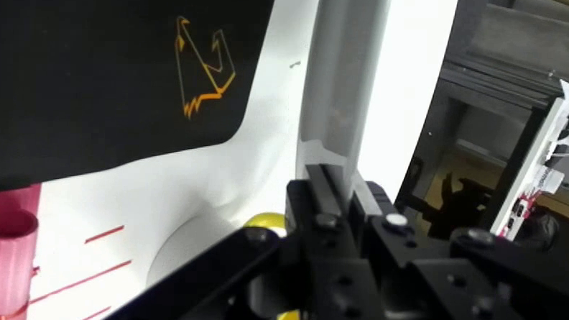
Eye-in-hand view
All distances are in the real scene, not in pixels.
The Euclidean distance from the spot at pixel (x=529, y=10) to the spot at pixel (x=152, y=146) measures 3.559 m.
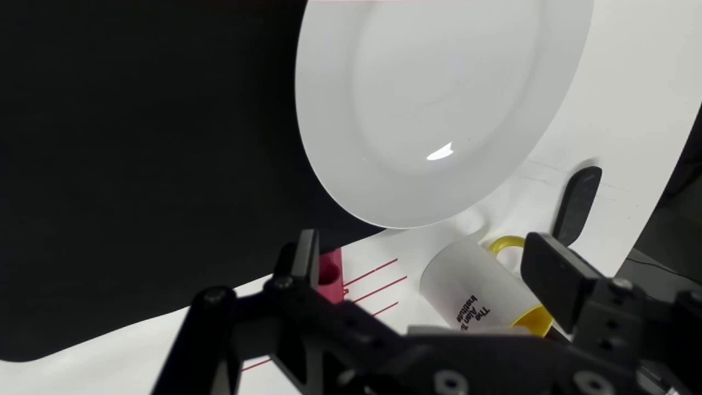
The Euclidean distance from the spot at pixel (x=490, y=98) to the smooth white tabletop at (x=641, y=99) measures 0.238 m.
